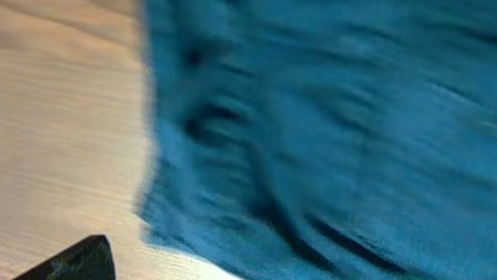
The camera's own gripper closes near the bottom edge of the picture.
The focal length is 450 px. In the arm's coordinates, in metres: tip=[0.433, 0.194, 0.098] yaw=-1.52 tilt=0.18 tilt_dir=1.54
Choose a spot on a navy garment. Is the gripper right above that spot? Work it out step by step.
Navy garment: at (454, 35)
Going straight down, the gripper lands at: (361, 87)
Gap right in the picture ≈ 0.034 m
Gap up in the picture ≈ 0.025 m
Picture right, in the arm's axes = (cos(yaw), sin(yaw)) = (cos(-1.52), sin(-1.52)) = (0.051, -0.999)
Picture up, in the arm's axes = (-sin(yaw), cos(yaw)) = (0.999, 0.051)
Move = gap right × picture right + gap up × picture up = 0.034 × (0.051, -0.999) + 0.025 × (0.999, 0.051) = (0.027, -0.033) m
New position = tip + move = (0.433, 0.194) + (0.027, -0.033) = (0.460, 0.161) m
Distance to move = √(0.027² + (-0.033)²) = 0.043 m
Lined up (within 0.02 m)? 0.043 ≥ 0.02, so no
